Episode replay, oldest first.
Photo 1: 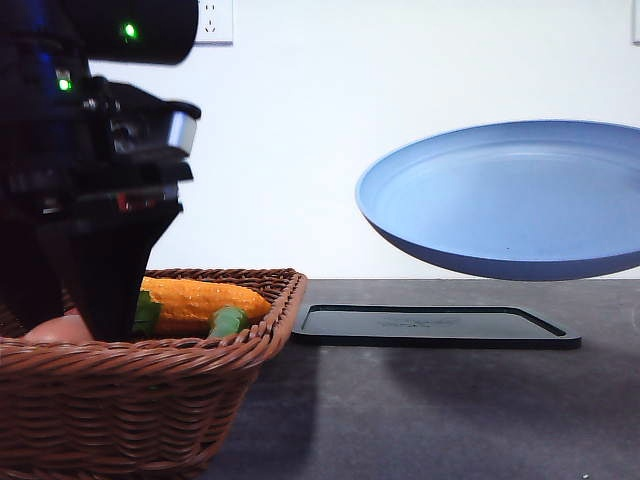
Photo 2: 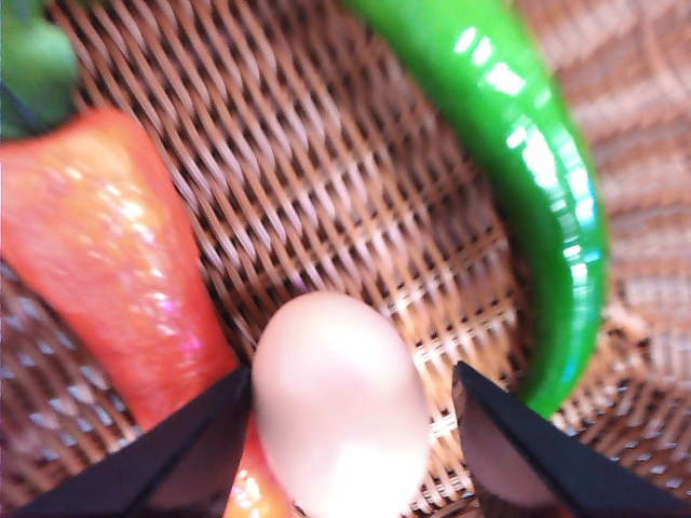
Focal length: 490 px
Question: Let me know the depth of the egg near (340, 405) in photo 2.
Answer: 10.9 centimetres

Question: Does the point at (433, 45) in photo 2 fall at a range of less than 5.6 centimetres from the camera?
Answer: no

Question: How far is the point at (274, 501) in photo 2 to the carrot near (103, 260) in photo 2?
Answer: 7.6 centimetres

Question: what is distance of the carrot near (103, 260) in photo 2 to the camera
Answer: 11.1 centimetres

